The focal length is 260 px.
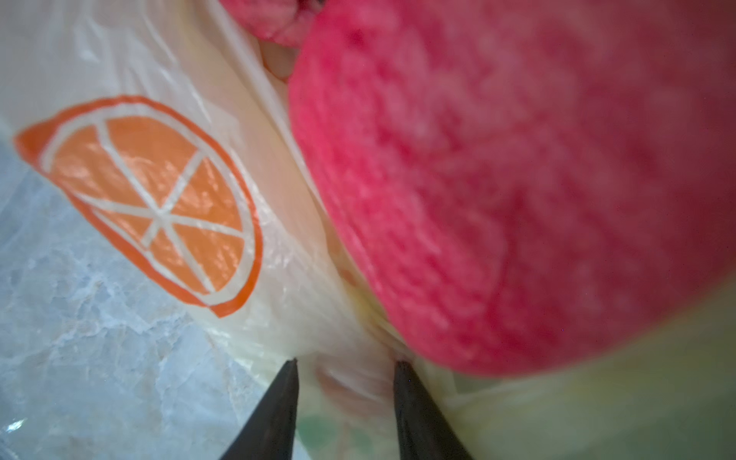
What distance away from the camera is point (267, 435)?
0.06 metres

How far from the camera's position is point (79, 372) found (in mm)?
133

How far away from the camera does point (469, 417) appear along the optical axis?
0.10 metres

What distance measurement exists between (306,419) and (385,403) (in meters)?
0.04

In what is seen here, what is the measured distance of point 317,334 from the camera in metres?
0.11

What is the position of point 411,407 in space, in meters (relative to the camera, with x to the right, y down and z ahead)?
(0.016, 0.046, 0.072)

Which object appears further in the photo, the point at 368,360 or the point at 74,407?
the point at 74,407

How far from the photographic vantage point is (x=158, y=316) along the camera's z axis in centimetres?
12.0

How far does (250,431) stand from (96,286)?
117 millimetres

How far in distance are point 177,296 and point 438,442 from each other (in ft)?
0.38

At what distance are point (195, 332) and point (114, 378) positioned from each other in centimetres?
5.5

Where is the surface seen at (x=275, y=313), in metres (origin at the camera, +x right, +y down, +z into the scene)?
(-0.033, 0.033, 0.109)

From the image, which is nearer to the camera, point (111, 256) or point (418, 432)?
point (418, 432)

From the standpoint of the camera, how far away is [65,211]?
0.393ft

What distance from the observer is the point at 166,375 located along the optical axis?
4.88 inches

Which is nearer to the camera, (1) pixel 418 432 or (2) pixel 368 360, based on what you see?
(1) pixel 418 432

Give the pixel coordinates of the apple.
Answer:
(517, 199)

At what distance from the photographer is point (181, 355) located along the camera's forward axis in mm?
121
